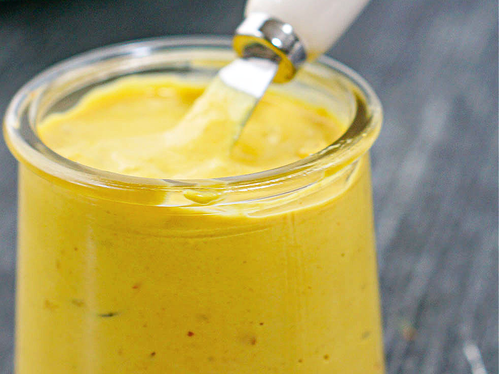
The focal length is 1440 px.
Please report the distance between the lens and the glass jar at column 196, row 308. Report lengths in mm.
261 millimeters

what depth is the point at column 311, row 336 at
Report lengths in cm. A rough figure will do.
27 centimeters

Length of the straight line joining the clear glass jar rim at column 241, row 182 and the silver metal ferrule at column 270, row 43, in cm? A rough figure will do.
4 centimeters

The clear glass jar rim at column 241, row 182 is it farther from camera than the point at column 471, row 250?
No

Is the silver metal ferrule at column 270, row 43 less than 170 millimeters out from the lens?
No

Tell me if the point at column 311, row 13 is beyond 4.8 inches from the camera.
Yes

